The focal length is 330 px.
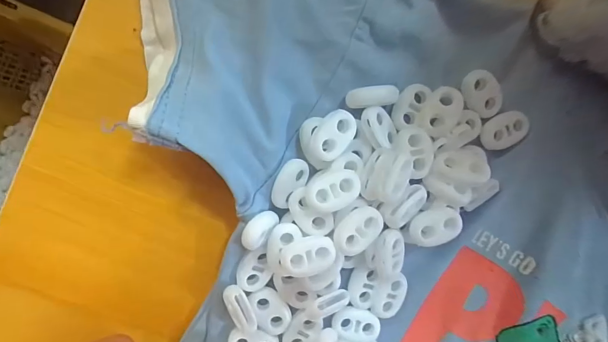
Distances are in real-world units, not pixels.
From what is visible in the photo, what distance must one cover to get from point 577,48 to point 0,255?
26.4 centimetres

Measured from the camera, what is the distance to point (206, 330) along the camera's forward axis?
0.150 metres

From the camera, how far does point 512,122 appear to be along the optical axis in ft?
0.499

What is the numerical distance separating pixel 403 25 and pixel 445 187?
73 mm

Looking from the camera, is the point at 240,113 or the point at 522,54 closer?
the point at 240,113

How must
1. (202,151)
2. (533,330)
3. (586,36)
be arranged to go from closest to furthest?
(202,151), (586,36), (533,330)

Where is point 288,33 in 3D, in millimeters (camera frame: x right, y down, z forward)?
(-7, -57, 138)

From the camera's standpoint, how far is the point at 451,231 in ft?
0.464

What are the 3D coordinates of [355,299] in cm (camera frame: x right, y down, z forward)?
(2.3, 5.9, 15.2)

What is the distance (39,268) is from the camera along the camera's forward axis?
144mm

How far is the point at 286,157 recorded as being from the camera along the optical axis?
143mm

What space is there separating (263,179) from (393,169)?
53 millimetres

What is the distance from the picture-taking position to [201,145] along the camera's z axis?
11.7 cm

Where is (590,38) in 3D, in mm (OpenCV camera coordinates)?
(118, -55, 137)

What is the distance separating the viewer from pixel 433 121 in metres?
0.144

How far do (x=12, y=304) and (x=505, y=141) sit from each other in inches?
9.07

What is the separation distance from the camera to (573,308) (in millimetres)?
164

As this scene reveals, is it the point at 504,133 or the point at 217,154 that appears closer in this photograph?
the point at 217,154

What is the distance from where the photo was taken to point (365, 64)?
145 mm

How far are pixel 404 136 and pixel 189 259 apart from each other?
4.31 inches

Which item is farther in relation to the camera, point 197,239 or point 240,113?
point 197,239

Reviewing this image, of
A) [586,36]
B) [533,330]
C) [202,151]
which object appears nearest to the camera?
[202,151]
